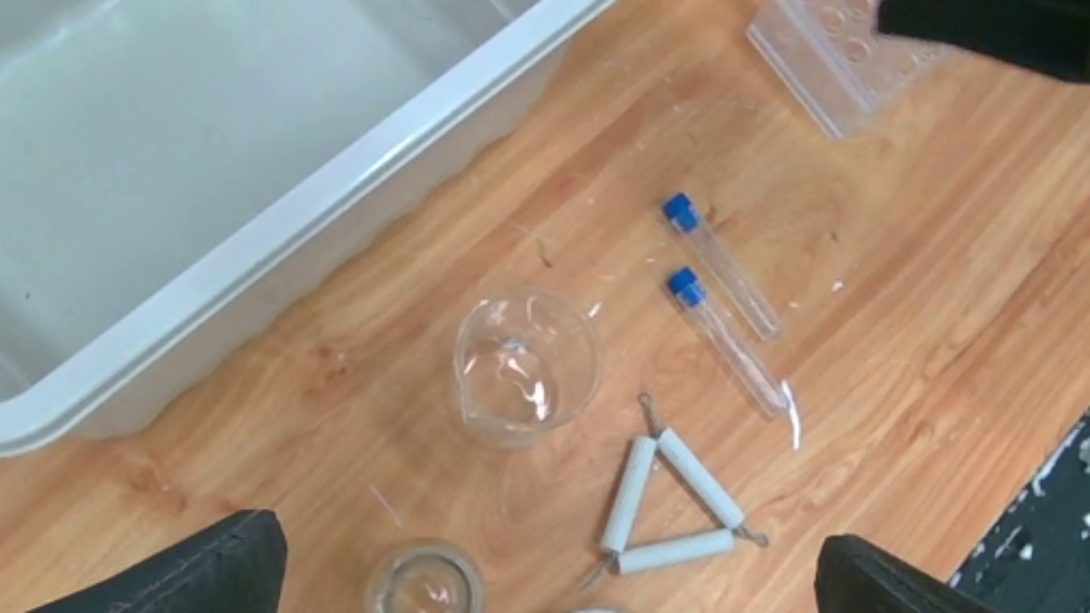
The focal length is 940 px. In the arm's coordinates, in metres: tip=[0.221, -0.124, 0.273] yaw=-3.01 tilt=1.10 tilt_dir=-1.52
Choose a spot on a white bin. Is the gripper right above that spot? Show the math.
White bin: pixel (39, 121)
Where the gripper would land: (454, 598)
Error right in the picture ≈ -0.189 m
Error up in the picture ≈ 0.201 m
Picture right, in the arm's axes = (cos(yaw), sin(yaw)) = (cos(-3.01), sin(-3.01)) = (-0.991, -0.131)
Picture up, in the arm's axes = (-sin(yaw), cos(yaw)) = (0.131, -0.991)
Move = error right × picture right + error up × picture up = -0.189 × (-0.991, -0.131) + 0.201 × (0.131, -0.991) = (0.214, -0.174) m
New position = tip + move = (0.221, -0.124) + (0.214, -0.174) = (0.435, -0.298) m
Distance to move = √(0.214² + (-0.174)²) = 0.276 m
Lined up (within 0.02 m)? 0.276 ≥ 0.02, so no
